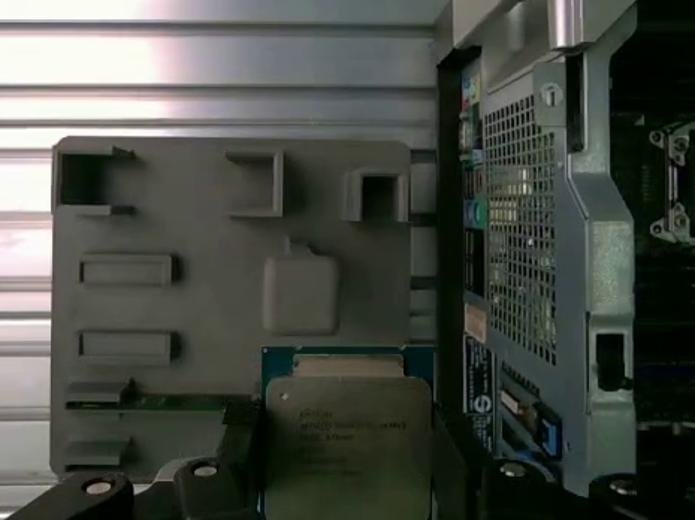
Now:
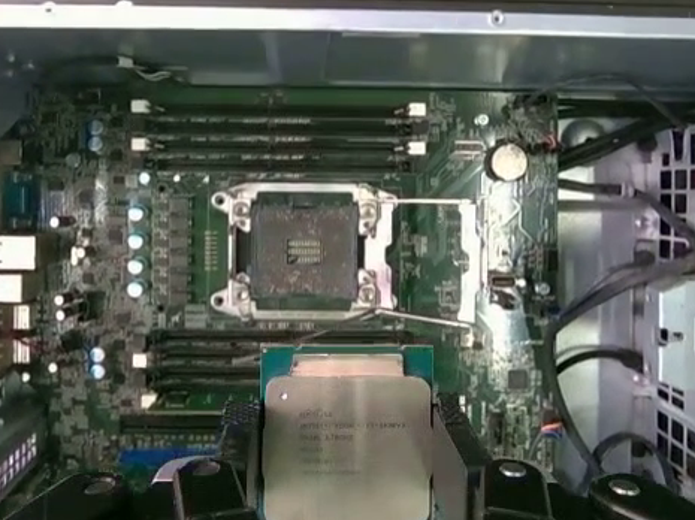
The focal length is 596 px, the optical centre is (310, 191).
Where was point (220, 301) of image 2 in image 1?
[659, 229]
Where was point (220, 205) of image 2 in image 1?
[657, 142]
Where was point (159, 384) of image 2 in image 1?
hidden
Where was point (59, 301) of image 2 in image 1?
hidden
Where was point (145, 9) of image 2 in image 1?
out of view
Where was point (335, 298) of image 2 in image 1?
out of view
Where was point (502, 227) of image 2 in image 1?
out of view
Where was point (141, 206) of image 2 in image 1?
hidden
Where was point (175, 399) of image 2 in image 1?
hidden
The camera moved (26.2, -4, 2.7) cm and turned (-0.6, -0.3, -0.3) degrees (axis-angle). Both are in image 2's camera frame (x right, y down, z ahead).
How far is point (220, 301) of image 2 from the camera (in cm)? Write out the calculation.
Match in image 1: (659, 229)
Lens distortion: small
Corrected for the turn = (659, 229) rotated by (0.6, 0.3, 0.3) degrees = (663, 225)
Shift in x = 663 − 220 = 443 px
Pixels from centre = 663 − 310 = 353 px
Depth = (focal length × move right − pixels from centre × move ahead) / shift = (596 × 26.2 − 353 × 2.7) / 443 = (15615.2 − 953.1) / 443 = 14662.1 / 443 = 33.1 cm
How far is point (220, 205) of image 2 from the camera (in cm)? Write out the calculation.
Match in image 1: (657, 142)
Lens distortion: small
Corrected for the turn = (657, 142) rotated by (0.6, 0.3, 0.3) degrees = (662, 137)
Shift in x = 662 − 220 = 442 px
Pixels from centre = 662 − 310 = 352 px
Depth = (focal length × move right − pixels from centre × move ahead) / shift = (596 × 26.2 − 352 × 2.7) / 442 = (15615.2 − 950.4) / 442 = 14664.8 / 442 = 33.2 cm
